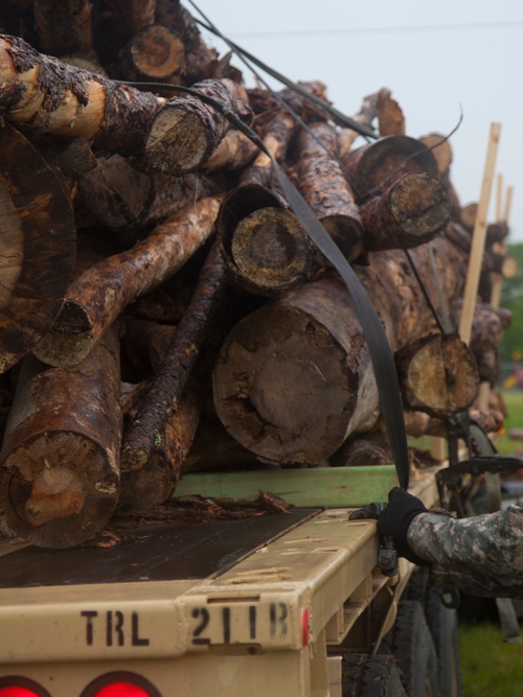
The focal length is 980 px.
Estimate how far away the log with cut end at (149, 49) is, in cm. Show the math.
Endpoints: (121, 52), (185, 52)
True span: about 26.0 cm
Span in the image = 185 - 121 = 64 px
Depth = focal length * true span / span in the image = 980 * 26.0 / 64 = 398.1 cm
